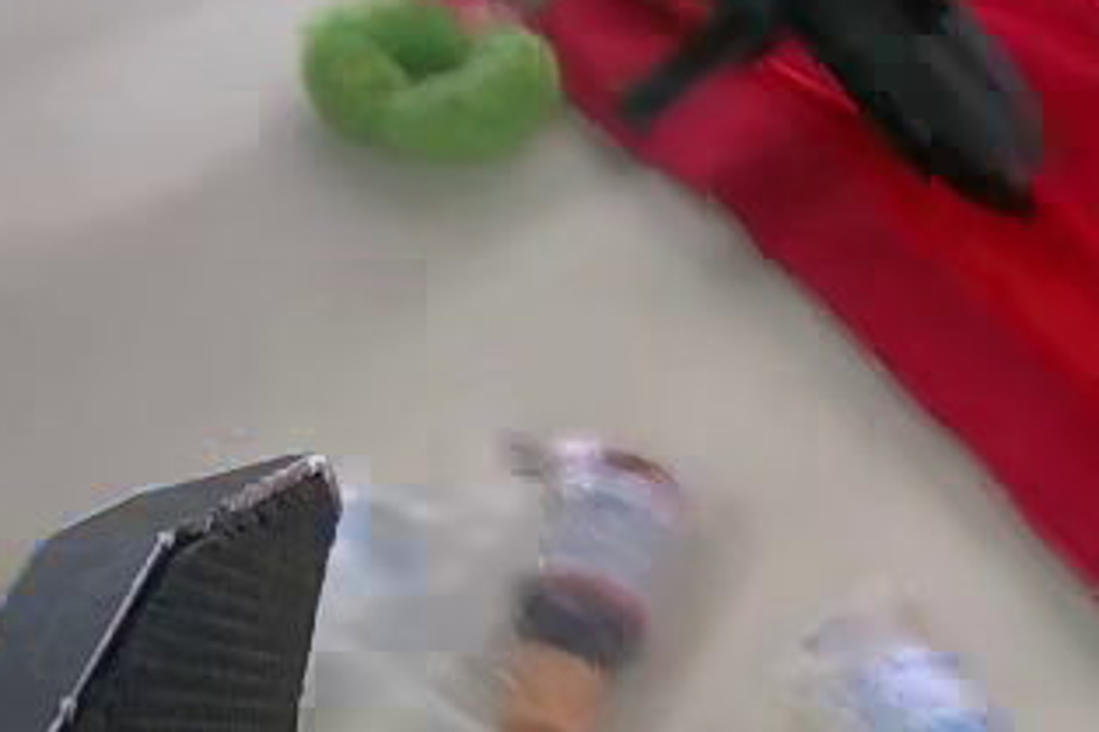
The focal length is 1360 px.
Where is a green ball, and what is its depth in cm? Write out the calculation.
Location: (414, 78)
Opposite edges: (306, 39), (549, 120)
Span in the image = √((549 - 306)² + (120 - 39)²) = 256 px
True span ≈ 7.3 cm
Depth = focal length · true span / span in the image = 1360 · 7.3 / 256 = 38.8 cm
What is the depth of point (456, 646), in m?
0.294
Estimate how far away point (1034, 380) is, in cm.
32.8
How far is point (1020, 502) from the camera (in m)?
0.315
